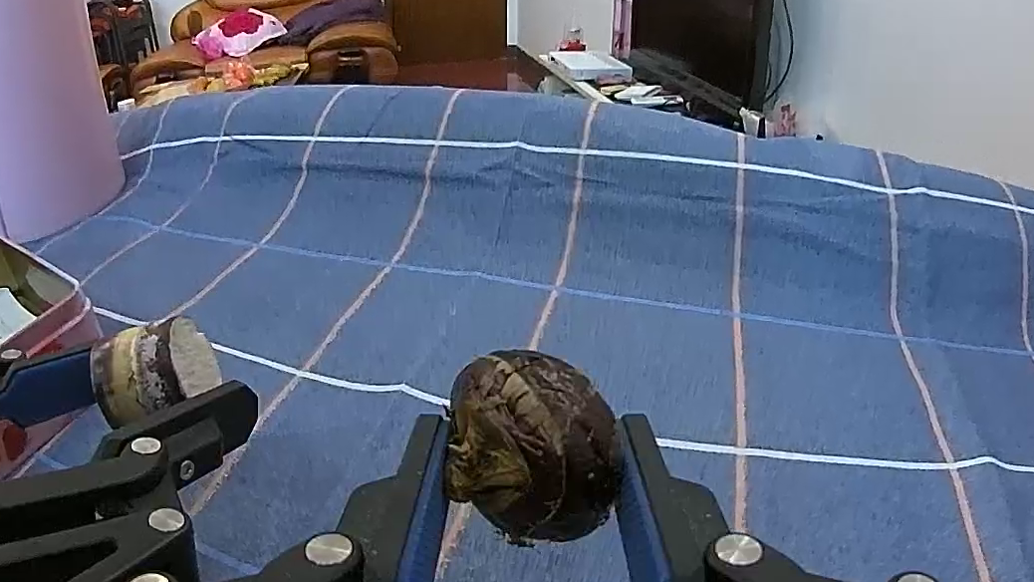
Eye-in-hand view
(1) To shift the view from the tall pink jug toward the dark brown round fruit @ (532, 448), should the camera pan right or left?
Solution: right
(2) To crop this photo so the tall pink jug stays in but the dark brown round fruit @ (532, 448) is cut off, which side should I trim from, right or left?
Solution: right
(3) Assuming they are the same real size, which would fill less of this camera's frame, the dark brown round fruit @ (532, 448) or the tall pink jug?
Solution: the tall pink jug
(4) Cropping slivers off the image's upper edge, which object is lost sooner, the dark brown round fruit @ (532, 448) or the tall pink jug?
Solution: the tall pink jug
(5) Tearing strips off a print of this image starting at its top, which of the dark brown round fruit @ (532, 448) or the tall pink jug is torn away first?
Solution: the tall pink jug
